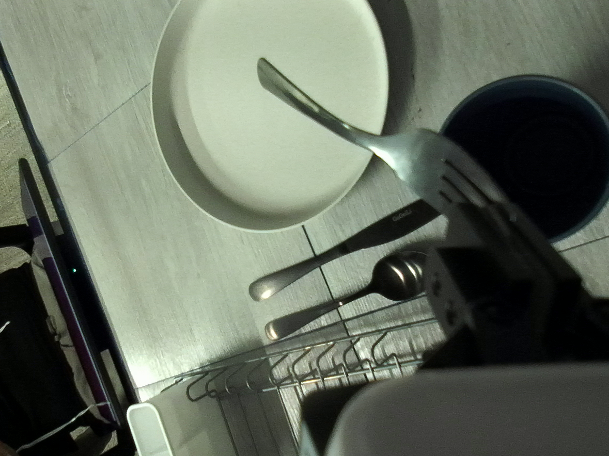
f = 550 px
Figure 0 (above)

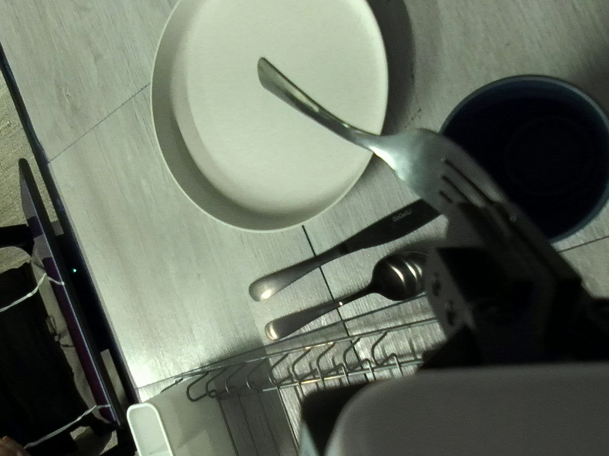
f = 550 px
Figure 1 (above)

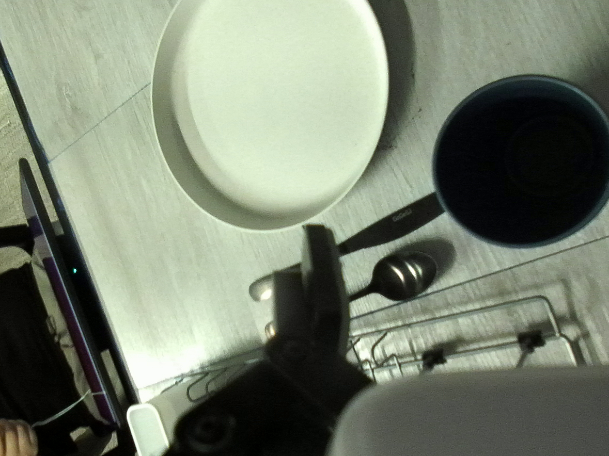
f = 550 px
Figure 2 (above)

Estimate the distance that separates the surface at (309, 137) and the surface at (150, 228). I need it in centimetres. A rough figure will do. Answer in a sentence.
It comes to 23 centimetres.
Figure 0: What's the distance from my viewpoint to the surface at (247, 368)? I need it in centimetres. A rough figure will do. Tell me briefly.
Around 58 centimetres.
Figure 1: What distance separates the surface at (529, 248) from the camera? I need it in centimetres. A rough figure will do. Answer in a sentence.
The camera is 14 centimetres from the surface at (529, 248).
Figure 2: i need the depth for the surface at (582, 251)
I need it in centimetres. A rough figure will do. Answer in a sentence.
It's about 42 centimetres away.
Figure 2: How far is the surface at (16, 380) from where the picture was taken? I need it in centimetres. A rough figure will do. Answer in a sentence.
The depth is 106 centimetres.
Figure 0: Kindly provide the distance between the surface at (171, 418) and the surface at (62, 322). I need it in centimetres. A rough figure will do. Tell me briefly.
~64 centimetres
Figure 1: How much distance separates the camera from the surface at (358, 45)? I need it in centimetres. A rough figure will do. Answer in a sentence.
The camera is 48 centimetres from the surface at (358, 45).
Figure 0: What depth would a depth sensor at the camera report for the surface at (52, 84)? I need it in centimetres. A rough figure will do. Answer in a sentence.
I'd say 66 centimetres.
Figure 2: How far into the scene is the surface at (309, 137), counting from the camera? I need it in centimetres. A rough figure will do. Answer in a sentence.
Its depth is about 51 centimetres.
